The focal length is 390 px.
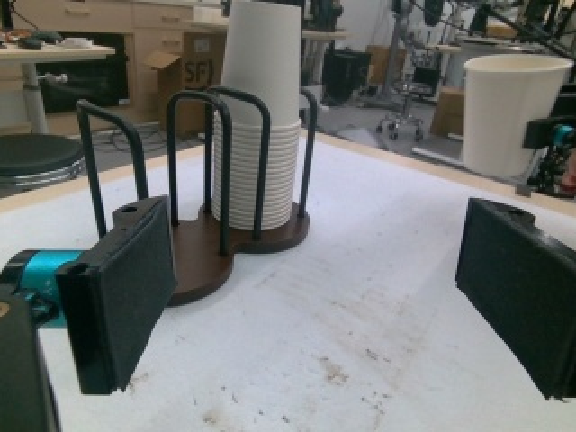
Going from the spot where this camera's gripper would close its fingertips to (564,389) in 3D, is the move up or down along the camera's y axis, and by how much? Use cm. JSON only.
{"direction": "down", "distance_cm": 2.4}

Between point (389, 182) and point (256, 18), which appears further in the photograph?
point (389, 182)

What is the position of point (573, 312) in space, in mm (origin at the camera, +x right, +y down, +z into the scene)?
(50, 17, 68)

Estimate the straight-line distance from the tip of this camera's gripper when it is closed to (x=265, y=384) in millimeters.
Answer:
142

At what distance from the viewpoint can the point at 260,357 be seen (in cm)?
23.9

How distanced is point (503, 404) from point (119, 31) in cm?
294.3

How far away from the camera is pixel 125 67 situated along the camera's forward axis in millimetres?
2665

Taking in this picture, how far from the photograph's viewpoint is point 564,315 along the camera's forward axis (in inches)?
2.77

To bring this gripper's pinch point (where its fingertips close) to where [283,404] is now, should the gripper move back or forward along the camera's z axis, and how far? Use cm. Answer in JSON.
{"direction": "forward", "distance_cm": 9.9}

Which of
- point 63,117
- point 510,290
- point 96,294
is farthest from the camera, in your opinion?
point 63,117

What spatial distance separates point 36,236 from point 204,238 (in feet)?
0.473

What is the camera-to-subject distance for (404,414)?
0.214m

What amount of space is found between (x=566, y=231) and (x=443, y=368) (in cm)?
31.0

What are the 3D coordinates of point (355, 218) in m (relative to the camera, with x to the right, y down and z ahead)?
(0.073, 0.003, 0.424)

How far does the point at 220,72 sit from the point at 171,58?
33.9 centimetres

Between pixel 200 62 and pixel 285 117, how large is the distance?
8.012 feet

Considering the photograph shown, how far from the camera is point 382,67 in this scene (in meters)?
4.441

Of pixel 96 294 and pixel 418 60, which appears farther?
pixel 418 60

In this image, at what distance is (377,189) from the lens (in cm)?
50.4

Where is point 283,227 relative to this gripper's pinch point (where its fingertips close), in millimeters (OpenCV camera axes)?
(-12, 3, 249)

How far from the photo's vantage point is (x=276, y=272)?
1.049ft

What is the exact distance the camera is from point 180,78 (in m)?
2.531

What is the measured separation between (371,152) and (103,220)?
509mm

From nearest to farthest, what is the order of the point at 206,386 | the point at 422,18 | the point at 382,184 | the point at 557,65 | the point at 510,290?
the point at 510,290
the point at 206,386
the point at 557,65
the point at 382,184
the point at 422,18

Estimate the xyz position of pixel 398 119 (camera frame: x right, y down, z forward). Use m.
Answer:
(0.956, -0.834, 3.397)

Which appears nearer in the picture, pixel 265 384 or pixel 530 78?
pixel 265 384

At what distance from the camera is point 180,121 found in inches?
104.94
